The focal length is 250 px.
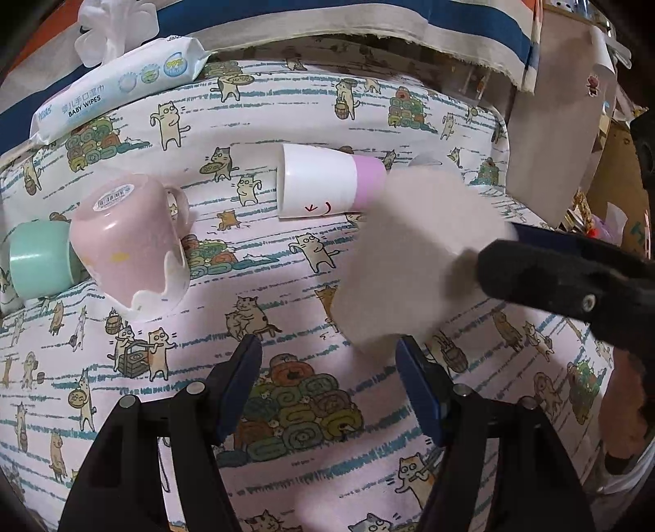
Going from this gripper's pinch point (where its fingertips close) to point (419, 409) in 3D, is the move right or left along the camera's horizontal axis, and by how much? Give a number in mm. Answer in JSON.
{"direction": "right", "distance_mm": 35}

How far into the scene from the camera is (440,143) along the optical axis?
356mm

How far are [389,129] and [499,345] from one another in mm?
294

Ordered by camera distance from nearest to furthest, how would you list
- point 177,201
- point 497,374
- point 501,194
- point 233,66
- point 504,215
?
point 497,374
point 177,201
point 233,66
point 504,215
point 501,194

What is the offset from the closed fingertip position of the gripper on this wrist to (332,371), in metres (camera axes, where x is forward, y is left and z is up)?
(0.023, -0.004, -0.029)

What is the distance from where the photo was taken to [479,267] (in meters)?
0.069

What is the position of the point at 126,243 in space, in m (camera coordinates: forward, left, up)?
(0.120, 0.125, 0.019)

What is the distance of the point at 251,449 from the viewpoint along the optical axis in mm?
113

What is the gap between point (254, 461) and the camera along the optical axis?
0.353 ft

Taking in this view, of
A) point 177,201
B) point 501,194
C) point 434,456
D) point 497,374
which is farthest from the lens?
point 501,194

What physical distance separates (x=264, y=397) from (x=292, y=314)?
0.218 ft

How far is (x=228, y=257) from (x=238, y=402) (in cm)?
16.4

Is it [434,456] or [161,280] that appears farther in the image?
[161,280]

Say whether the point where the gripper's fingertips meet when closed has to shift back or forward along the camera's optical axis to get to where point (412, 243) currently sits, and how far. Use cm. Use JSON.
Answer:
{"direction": "back", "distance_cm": 3.7}

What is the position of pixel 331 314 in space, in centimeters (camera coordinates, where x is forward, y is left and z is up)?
(18.3, -0.4, -3.0)

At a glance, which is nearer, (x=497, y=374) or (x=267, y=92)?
(x=497, y=374)

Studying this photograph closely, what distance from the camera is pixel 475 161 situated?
16.69 inches

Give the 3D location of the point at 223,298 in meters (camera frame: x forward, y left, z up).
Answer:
(0.188, 0.081, -0.020)

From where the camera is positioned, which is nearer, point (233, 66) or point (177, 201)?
point (177, 201)

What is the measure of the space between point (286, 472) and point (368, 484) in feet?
0.152

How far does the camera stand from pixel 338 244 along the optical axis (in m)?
0.245

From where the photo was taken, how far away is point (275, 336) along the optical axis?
0.169 m

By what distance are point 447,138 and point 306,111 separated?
26.4cm

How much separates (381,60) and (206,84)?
1.203 feet

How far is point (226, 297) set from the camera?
0.189 meters

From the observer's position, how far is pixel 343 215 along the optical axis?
11.04 inches

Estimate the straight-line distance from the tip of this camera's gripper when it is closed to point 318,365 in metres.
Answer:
0.036
